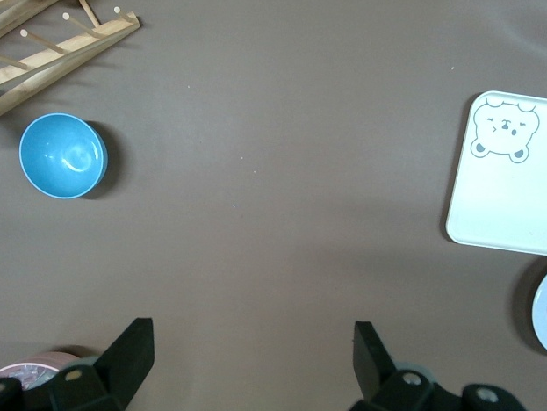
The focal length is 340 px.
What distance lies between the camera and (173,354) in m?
0.64

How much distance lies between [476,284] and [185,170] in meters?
0.57

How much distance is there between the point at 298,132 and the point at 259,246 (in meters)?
0.21

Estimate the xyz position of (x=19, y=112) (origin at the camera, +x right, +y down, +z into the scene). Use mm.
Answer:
(-437, -160, 587)

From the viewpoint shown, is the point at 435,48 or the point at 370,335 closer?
the point at 370,335

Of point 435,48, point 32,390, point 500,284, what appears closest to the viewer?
point 32,390

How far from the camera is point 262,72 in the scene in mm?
579

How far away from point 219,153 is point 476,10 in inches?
19.43

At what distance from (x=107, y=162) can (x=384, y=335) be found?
593 mm

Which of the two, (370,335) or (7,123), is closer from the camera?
(370,335)

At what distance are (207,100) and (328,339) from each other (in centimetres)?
48.4

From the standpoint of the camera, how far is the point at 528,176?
1.956ft

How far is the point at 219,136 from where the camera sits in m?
0.59

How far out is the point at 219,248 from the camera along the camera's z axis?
2.012 feet

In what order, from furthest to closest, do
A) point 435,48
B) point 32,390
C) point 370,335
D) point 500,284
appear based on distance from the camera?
point 500,284 → point 435,48 → point 370,335 → point 32,390

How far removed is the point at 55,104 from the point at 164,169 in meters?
0.21

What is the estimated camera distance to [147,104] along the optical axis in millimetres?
585

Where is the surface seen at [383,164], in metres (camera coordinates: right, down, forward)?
(0.193, -0.072, 0.596)

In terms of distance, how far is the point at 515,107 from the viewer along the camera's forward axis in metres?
0.58

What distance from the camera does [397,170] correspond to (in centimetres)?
59.7

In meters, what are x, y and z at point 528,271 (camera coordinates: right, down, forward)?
(0.471, 0.123, 0.618)

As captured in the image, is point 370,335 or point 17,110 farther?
point 17,110

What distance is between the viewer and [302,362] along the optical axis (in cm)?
63.8
